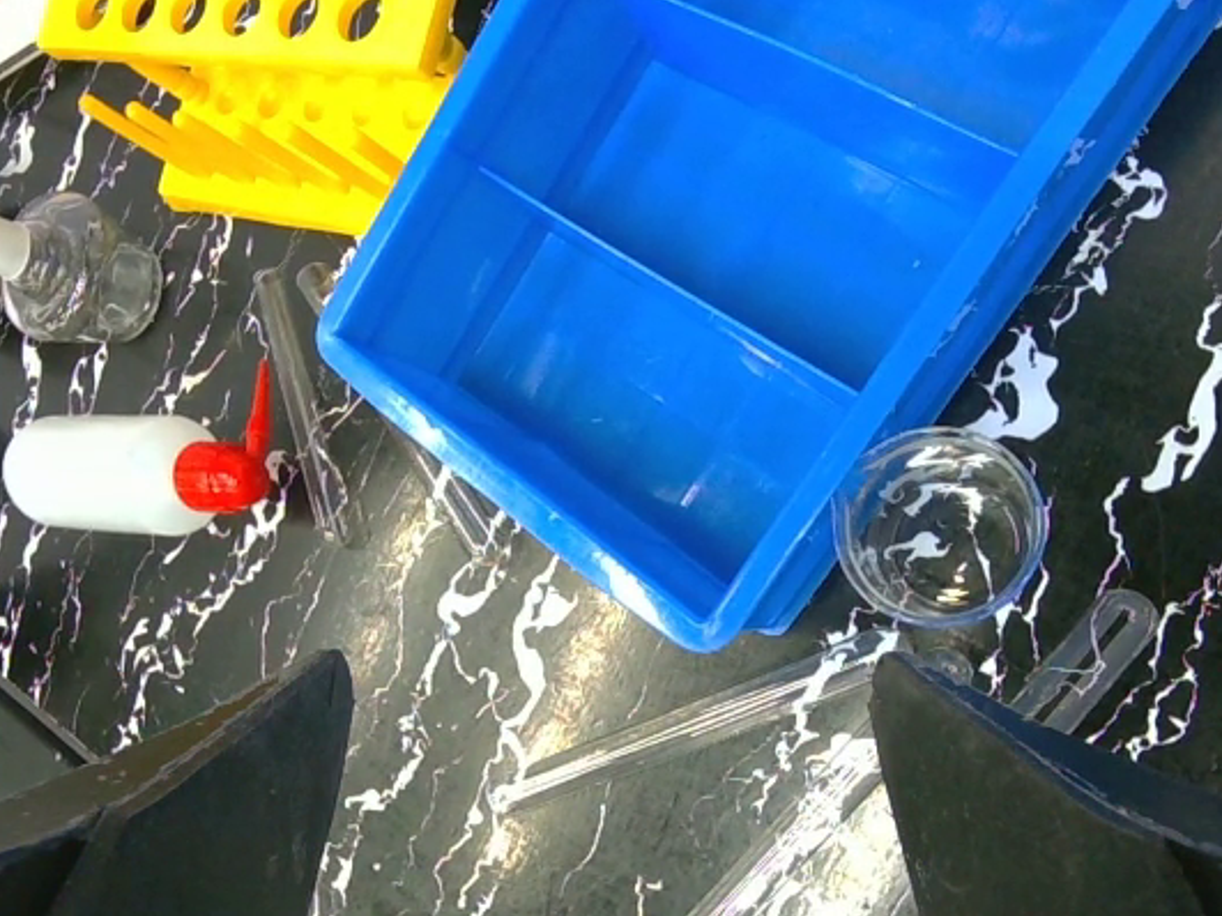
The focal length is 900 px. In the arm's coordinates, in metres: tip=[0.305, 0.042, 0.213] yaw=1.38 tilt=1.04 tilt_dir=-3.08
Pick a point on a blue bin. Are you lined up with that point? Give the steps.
Blue bin: at (705, 242)
Spot straight below the gripper: (828, 661)
Error right in the image: about -0.042 m
Error up in the image: about 0.167 m
Image right, in the arm's axes = (cos(yaw), sin(yaw)) = (cos(1.38), sin(1.38)) = (0.190, 0.982)
Image up, in the arm's axes = (-sin(yaw), cos(yaw)) = (-0.982, 0.190)
Move = error right * image right + error up * image up = -0.042 * (0.190, 0.982) + 0.167 * (-0.982, 0.190) = (-0.172, -0.010) m
Target = tip + move = (0.305, 0.042) + (-0.172, -0.010) = (0.133, 0.032) m
Length of the move = sqrt((-0.172)^2 + (-0.010)^2) = 0.172 m
Lined up (within 0.02 m)? 0.172 >= 0.02, so no
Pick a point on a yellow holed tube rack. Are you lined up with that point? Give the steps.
Yellow holed tube rack: at (300, 150)
Spot straight below the gripper: (828, 661)
Error right in the image: about -0.193 m
Error up in the image: about 0.206 m
Image right, in the arm's axes = (cos(yaw), sin(yaw)) = (cos(1.38), sin(1.38)) = (0.190, 0.982)
Image up, in the arm's axes = (-sin(yaw), cos(yaw)) = (-0.982, 0.190)
Move = error right * image right + error up * image up = -0.193 * (0.190, 0.982) + 0.206 * (-0.982, 0.190) = (-0.239, -0.150) m
Target = tip + move = (0.305, 0.042) + (-0.239, -0.150) = (0.066, -0.108) m
Length of the move = sqrt((-0.239)^2 + (-0.150)^2) = 0.282 m
Lined up (within 0.02 m)? 0.282 >= 0.02, so no
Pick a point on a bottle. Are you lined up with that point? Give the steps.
Bottle: at (74, 277)
Spot straight below the gripper: (828, 661)
Error right in the image: about -0.363 m
Error up in the image: about 0.195 m
Image right, in the arm's axes = (cos(yaw), sin(yaw)) = (cos(1.38), sin(1.38)) = (0.190, 0.982)
Image up, in the arm's axes = (-sin(yaw), cos(yaw)) = (-0.982, 0.190)
Move = error right * image right + error up * image up = -0.363 * (0.190, 0.982) + 0.195 * (-0.982, 0.190) = (-0.260, -0.319) m
Target = tip + move = (0.305, 0.042) + (-0.260, -0.319) = (0.045, -0.277) m
Length of the move = sqrt((-0.260)^2 + (-0.319)^2) = 0.412 m
Lined up (within 0.02 m)? 0.412 >= 0.02, so no
